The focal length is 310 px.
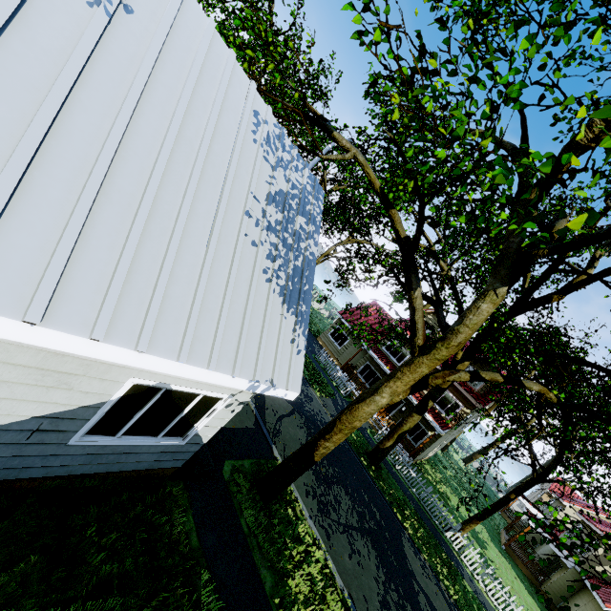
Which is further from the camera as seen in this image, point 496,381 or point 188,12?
point 496,381

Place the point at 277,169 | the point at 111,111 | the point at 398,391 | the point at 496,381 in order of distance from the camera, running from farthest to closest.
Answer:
the point at 496,381, the point at 398,391, the point at 277,169, the point at 111,111

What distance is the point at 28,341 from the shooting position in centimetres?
252

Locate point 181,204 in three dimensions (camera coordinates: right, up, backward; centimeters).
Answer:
(-152, 124, -376)

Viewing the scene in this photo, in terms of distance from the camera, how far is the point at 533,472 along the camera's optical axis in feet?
54.5

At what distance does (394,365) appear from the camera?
24.3 m

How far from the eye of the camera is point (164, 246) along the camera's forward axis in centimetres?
354

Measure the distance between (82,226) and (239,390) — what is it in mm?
3697

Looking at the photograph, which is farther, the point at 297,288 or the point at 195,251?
the point at 297,288

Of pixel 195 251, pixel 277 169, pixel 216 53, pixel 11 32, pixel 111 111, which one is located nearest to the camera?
pixel 11 32

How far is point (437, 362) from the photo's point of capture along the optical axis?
677 centimetres

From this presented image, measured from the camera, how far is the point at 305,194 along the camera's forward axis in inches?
262

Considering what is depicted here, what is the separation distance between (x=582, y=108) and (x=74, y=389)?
238 inches

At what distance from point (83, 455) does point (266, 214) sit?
15.3 ft

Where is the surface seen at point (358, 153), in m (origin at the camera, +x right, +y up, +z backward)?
(1.40, 4.03, -8.09)

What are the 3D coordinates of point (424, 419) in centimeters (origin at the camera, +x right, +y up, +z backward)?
(852, -818, -2191)

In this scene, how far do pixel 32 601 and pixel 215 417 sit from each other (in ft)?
9.72

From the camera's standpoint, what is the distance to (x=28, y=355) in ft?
10.2

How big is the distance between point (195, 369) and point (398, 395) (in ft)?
17.1

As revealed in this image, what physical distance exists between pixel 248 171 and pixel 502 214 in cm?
370

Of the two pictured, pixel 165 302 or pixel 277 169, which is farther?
pixel 277 169

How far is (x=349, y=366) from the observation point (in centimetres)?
2427

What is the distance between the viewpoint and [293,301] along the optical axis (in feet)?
19.3
